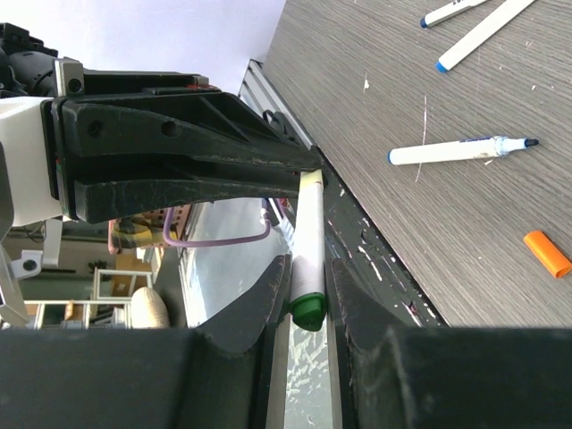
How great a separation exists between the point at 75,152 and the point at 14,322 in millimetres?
673

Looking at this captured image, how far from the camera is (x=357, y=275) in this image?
39.7 cm

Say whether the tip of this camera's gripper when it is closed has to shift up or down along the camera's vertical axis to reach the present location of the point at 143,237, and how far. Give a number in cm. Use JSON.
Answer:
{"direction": "down", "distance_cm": 3.6}

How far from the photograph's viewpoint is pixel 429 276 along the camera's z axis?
31.4cm

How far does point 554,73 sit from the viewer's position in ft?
0.791

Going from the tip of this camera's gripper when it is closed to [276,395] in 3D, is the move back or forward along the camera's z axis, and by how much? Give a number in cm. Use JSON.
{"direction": "back", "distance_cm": 7.0}

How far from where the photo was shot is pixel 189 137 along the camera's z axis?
0.643 feet

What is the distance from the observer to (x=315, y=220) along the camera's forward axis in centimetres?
16.3

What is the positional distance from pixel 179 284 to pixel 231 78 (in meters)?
0.577

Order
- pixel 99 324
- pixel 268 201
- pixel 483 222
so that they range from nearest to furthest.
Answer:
pixel 483 222 < pixel 268 201 < pixel 99 324

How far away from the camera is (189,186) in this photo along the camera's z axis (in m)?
0.208

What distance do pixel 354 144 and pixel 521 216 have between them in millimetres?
214

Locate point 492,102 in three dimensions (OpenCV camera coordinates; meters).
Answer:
(0.156, -0.085, 0.280)

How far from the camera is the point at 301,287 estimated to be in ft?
0.396

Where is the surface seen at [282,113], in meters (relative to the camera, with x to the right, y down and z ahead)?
(-0.004, -0.156, 0.598)

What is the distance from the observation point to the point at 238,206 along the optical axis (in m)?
0.728

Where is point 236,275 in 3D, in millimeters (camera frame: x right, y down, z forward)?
(-86, 108, 693)

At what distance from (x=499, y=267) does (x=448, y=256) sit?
0.146 ft

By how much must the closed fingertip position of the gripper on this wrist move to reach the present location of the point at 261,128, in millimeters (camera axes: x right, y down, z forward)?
(-22, -70, 81)

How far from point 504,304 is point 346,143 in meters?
0.252

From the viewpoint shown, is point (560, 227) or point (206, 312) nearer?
point (560, 227)

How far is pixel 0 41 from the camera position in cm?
25.6

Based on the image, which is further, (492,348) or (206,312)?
(206,312)

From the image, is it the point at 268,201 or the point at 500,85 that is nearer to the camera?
the point at 500,85

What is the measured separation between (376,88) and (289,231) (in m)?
0.223

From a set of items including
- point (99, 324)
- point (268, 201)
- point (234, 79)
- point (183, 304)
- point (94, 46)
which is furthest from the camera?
point (99, 324)

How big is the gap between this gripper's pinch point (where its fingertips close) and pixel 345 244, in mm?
281
